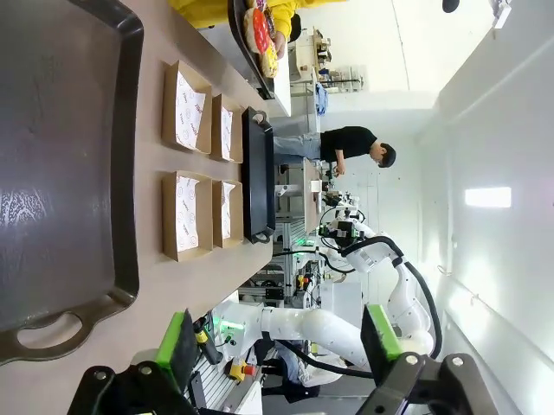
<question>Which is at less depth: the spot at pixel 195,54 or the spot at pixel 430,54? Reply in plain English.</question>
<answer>In this photo, of the spot at pixel 195,54 and the spot at pixel 430,54, the one closer to the camera is the spot at pixel 195,54.</answer>
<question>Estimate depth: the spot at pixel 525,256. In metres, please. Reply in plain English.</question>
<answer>The spot at pixel 525,256 lies at roughly 2.04 meters from the camera.</answer>
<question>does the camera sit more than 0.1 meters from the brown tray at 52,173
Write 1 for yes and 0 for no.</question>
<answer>1</answer>
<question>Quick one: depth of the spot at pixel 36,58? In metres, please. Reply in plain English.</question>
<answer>The distance between the camera and the spot at pixel 36,58 comes out to 0.22 meters.</answer>
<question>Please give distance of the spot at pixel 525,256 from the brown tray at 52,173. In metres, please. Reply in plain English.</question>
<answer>The brown tray at 52,173 lies at a distance from the spot at pixel 525,256 of about 2.97 meters.</answer>
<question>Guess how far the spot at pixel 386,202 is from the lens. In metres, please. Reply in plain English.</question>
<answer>The depth of the spot at pixel 386,202 is 4.56 meters.</answer>
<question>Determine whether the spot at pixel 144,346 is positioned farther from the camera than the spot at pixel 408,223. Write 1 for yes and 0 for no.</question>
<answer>0</answer>
